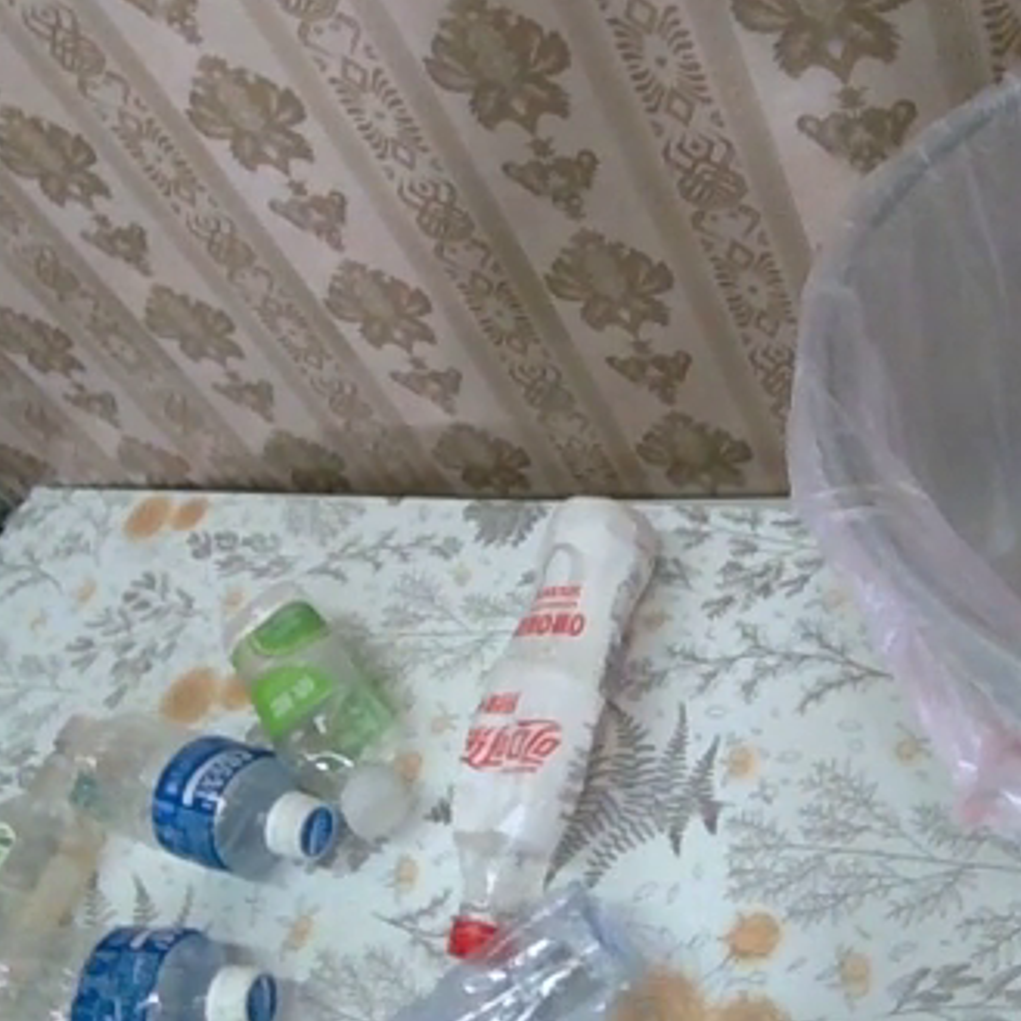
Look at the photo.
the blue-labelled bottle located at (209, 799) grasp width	59 millimetres
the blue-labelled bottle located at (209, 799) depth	613 millimetres
